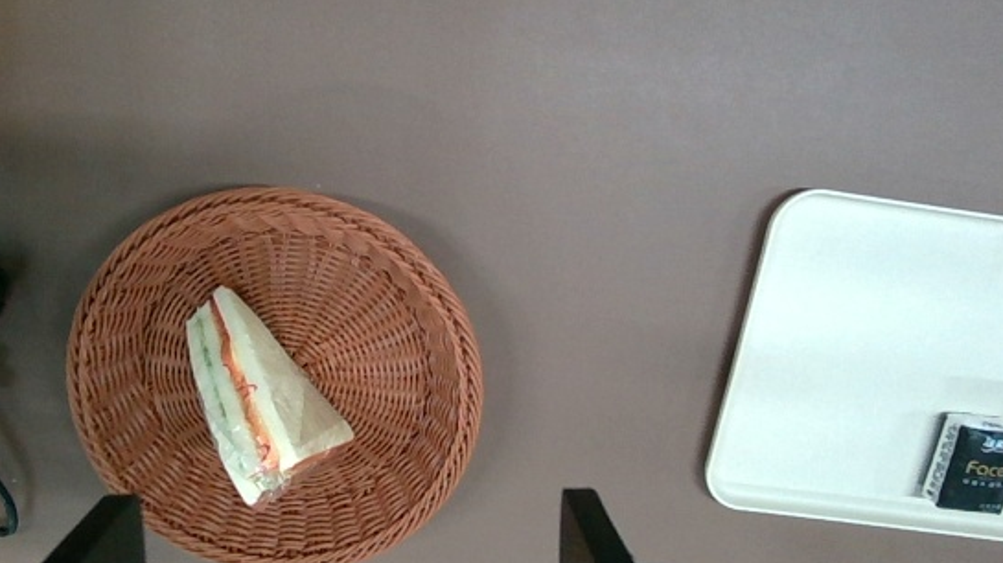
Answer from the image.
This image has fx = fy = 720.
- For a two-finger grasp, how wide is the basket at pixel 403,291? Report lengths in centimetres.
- 29.2cm.
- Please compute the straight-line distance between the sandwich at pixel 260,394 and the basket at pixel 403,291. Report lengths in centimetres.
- 12.9cm.
